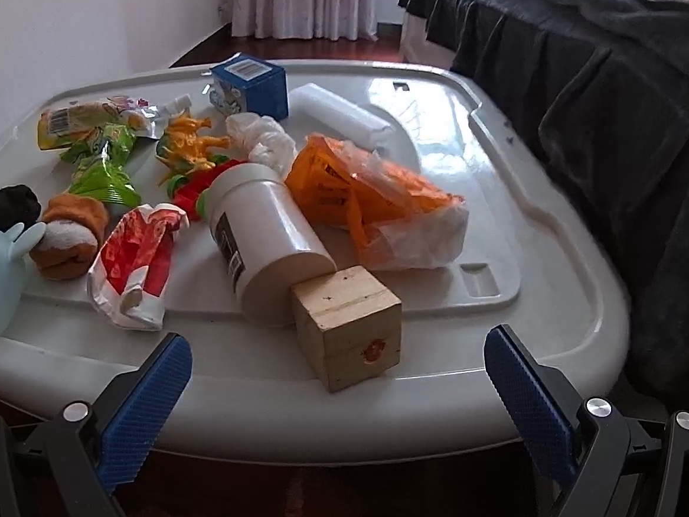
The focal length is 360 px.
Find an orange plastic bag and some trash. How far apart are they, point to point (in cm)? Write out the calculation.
Orange plastic bag: at (401, 221), depth ~ 17.4 cm
Trash: at (257, 136), depth ~ 26.4 cm
Gap in the image plane ~ 11.4 cm
Depth gap = 26.4 - 17.4 = 9.0 cm
Distance = sqrt(gap in the image plane**2 + depth gap**2) = sqrt(11.4**2 + 9.0**2) = 14.5 cm
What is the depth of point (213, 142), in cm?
24.8
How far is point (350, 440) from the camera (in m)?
0.133
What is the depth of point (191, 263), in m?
0.200
